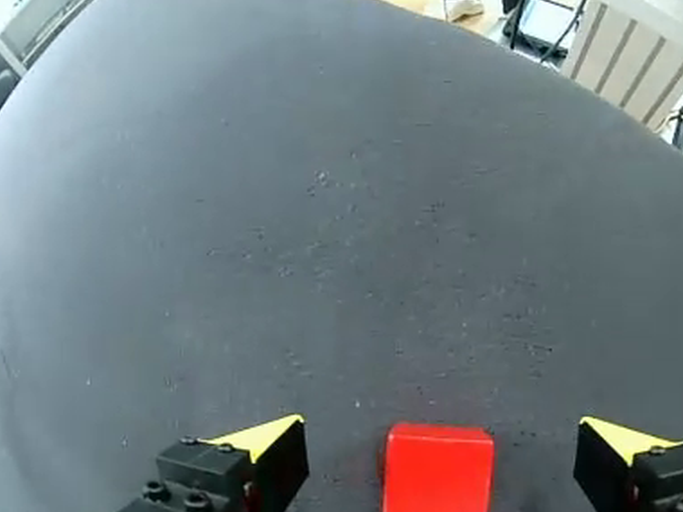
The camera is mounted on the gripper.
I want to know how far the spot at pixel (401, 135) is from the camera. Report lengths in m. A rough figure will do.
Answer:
roughly 0.17m
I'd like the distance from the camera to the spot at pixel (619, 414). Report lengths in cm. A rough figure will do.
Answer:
roughly 11cm
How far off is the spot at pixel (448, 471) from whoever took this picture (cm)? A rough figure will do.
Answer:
roughly 9cm
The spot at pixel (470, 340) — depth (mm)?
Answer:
roughly 130mm
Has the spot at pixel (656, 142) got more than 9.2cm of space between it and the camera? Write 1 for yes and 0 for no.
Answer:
1
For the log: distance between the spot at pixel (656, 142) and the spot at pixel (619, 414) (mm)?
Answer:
roughly 142mm
